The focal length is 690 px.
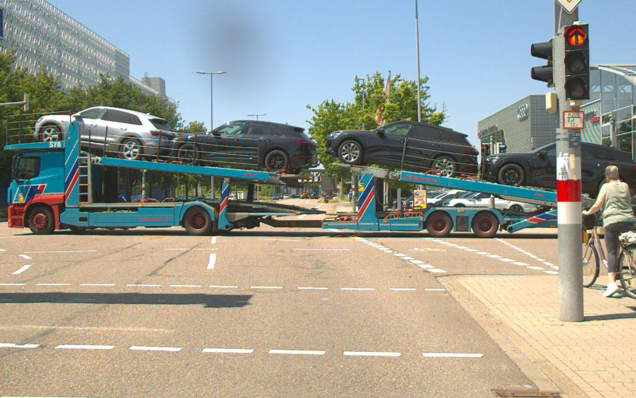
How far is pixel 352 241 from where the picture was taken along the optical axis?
62.0 ft

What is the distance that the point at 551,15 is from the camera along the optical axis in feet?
25.3

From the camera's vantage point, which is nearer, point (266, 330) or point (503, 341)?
point (503, 341)

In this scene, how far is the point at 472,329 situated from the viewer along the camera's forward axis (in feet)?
24.3

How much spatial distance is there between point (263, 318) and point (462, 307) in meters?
2.57

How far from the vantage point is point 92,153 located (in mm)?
22759

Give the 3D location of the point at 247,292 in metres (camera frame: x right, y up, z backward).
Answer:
(-1.01, -1.27, -9.91)

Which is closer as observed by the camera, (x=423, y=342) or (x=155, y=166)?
(x=423, y=342)

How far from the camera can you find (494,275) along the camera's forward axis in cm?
1163

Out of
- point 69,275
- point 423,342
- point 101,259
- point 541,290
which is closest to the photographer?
point 423,342

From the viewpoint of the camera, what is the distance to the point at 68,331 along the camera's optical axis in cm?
729

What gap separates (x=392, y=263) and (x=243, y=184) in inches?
356

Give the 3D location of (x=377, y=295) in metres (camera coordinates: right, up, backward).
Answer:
(0.83, -1.29, -9.66)

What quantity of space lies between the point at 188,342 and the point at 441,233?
16.2m

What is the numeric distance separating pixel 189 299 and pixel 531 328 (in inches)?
175

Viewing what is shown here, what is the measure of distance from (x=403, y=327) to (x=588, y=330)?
77.7 inches

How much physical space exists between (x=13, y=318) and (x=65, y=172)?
16.0 meters

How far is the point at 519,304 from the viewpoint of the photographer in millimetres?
8764

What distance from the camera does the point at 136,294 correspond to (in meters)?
9.71

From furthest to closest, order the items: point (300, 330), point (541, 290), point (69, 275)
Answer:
1. point (69, 275)
2. point (541, 290)
3. point (300, 330)

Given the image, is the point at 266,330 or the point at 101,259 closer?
the point at 266,330

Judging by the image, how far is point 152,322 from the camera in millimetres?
7745

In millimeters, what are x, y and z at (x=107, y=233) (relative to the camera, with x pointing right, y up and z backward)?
(-7057, -1117, -23554)
